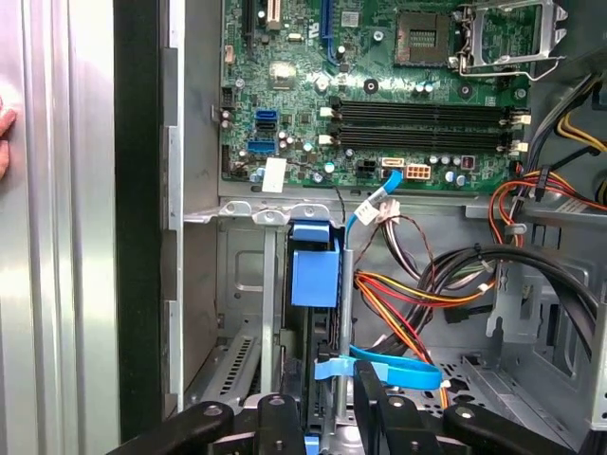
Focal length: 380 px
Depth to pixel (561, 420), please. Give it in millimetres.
It's about 242 millimetres away.

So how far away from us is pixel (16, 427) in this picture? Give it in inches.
Close to 14.0 inches.

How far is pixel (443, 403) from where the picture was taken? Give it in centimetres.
About 24.0 centimetres from the camera.

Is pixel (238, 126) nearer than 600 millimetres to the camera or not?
Yes.

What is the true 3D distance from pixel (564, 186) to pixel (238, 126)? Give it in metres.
0.246 metres

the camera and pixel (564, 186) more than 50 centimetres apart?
No.

